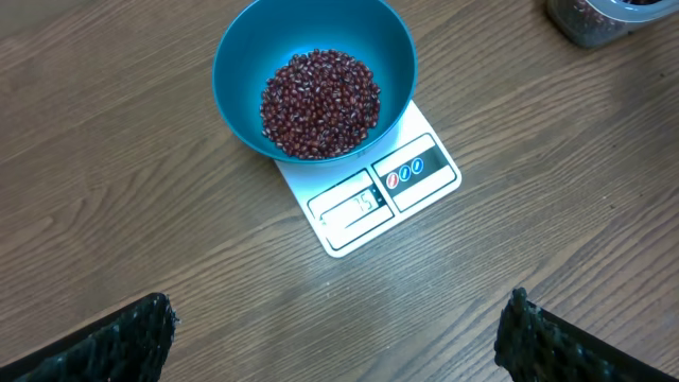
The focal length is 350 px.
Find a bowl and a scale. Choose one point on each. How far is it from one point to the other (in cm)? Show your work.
Bowl: at (281, 28), depth ≈ 32.4 cm
Scale: at (359, 192), depth ≈ 33.6 cm
Offset in the image plane ≈ 17.2 cm
Depth offset = 33.6 - 32.4 = 1.2 cm
Total distance = √(offset in the image plane² + depth offset²) = √(17.2² + 1.2²) = 17.2 cm
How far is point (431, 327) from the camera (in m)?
0.320
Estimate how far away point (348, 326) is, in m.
0.325
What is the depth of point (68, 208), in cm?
37.1
